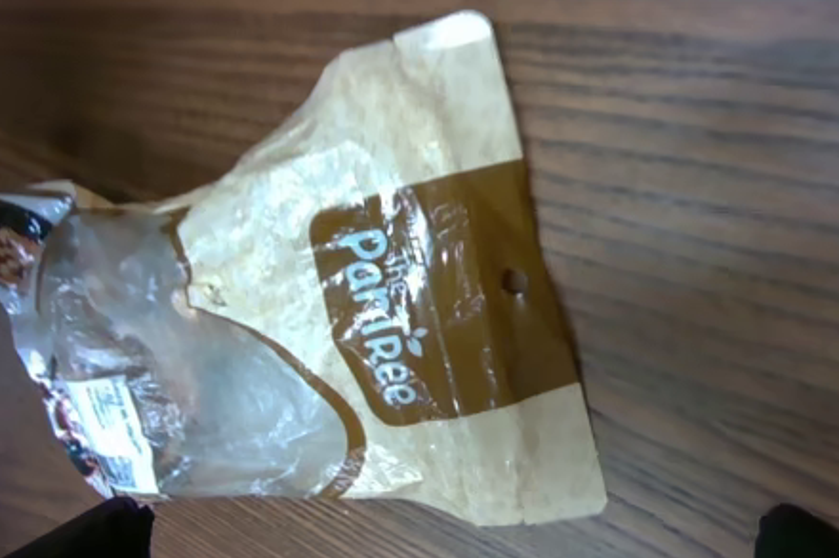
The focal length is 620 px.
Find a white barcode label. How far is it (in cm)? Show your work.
Pixel: (100, 395)
Edges: (93, 379), (138, 492)
Apparent size = √((138 - 93)² + (492 - 379)²) = 122 px
Real size ≈ 4.8 cm
Depth = focal length · real size / apparent size = 620 · 4.8 / 122 = 24.4 cm
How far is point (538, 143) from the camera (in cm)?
17.9
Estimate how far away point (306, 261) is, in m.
0.18
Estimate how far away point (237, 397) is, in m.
0.20
